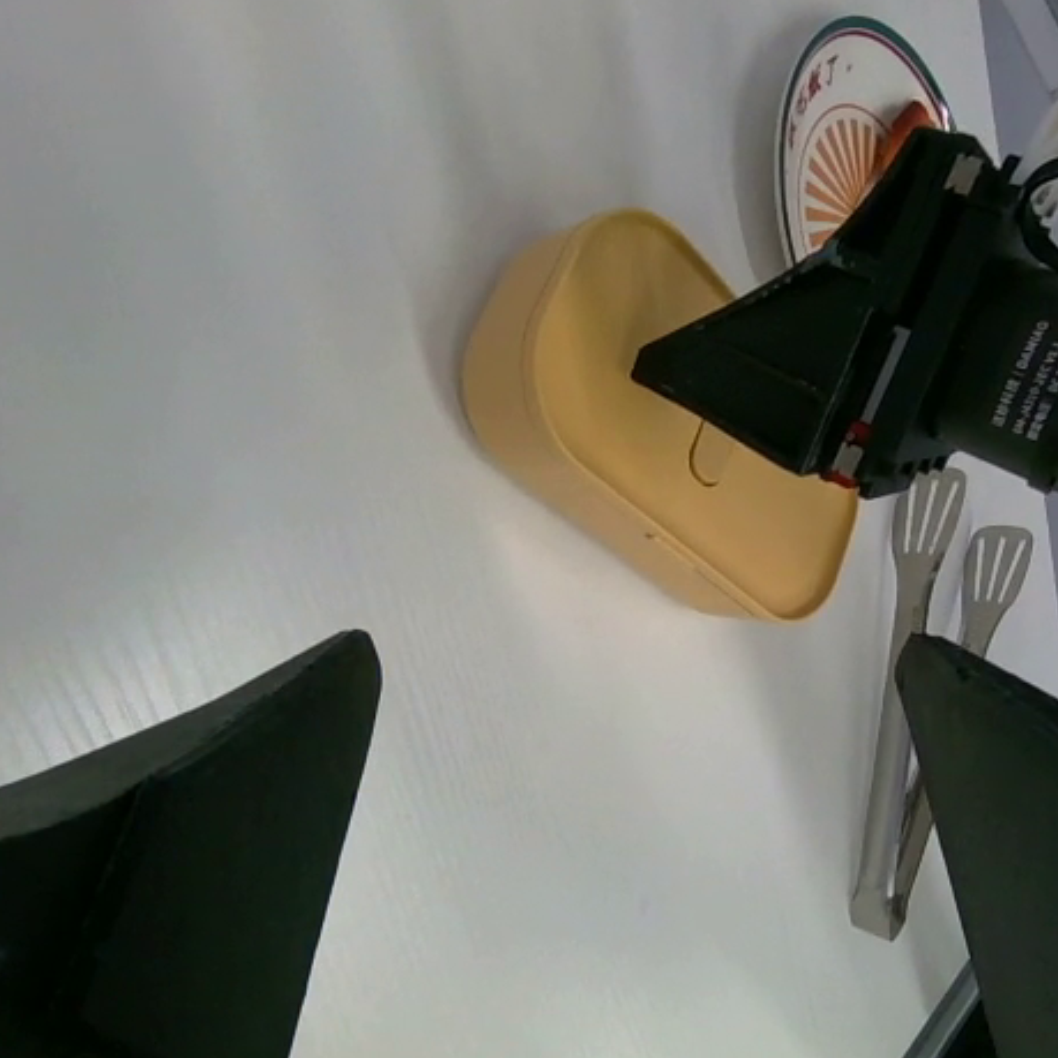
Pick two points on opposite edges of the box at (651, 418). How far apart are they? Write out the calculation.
Physical span: about 19.1 cm
Endpoints: (510, 263), (820, 605)
Span in pixels = sqrt((820 - 510)^2 + (605 - 263)^2) = 462 px
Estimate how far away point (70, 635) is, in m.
0.239
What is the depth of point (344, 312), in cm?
29.2
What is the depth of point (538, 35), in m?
0.344
